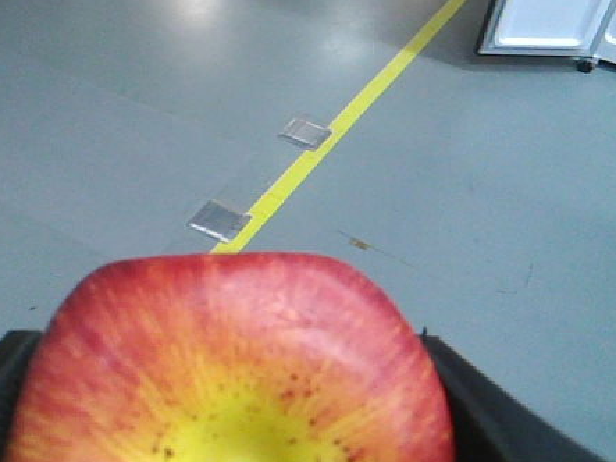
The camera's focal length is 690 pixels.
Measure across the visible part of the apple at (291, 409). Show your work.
Actual span ≈ 5.5 cm
Edges: (15, 409), (448, 409)
Span in the image = 448 − 15 = 433 px
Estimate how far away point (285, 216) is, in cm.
169.4
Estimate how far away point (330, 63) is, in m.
2.286
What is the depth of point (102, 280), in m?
0.110
